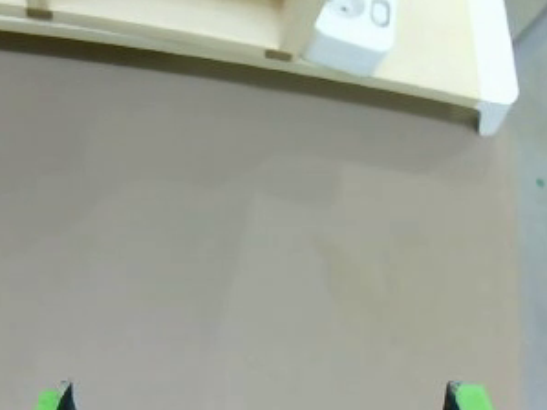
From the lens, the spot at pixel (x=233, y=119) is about 21.6 in away.
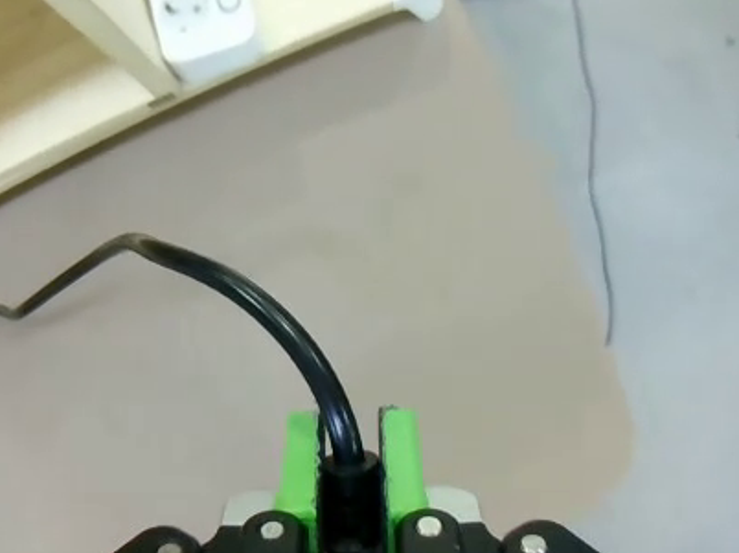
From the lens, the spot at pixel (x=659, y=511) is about 54.3 in away.
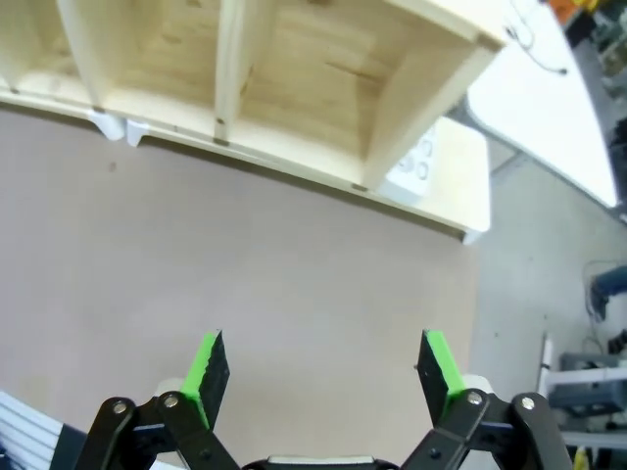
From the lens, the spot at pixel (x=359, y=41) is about 17.0 in away.
